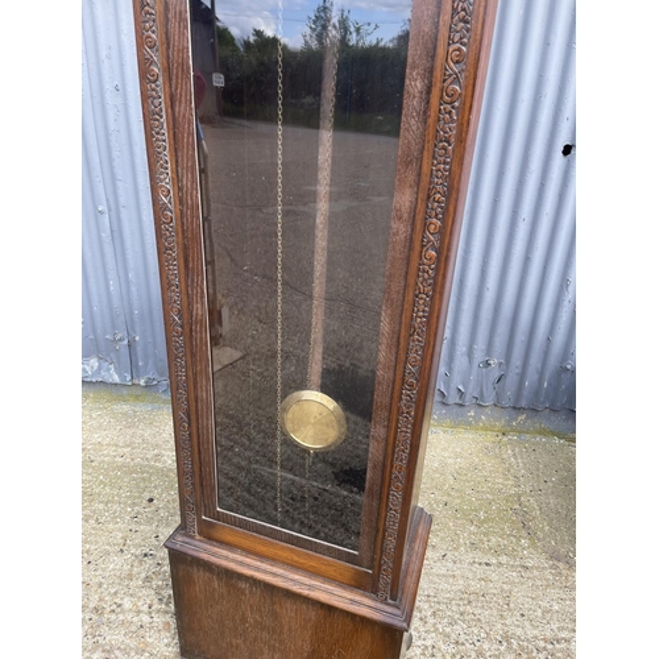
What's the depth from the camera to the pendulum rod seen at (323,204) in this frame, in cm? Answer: 103.3 cm
